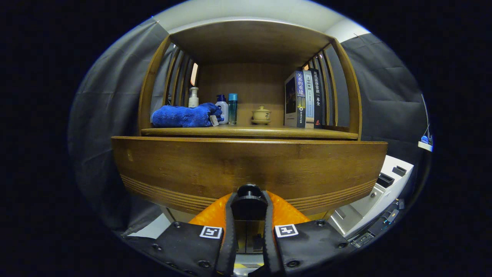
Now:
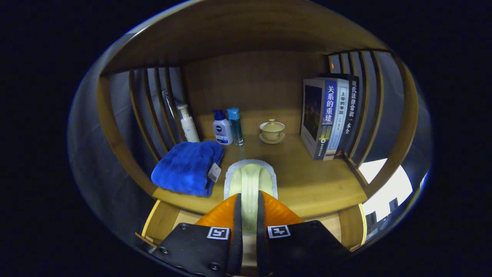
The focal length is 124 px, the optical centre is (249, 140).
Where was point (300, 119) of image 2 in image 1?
[283, 111]
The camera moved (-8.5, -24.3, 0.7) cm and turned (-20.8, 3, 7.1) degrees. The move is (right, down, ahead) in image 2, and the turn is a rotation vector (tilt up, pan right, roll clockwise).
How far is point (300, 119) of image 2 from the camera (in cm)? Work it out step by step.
Same point in image 1: (283, 111)
Lens distortion: too large to triangulate
Depth by eye ~ 42.5 cm
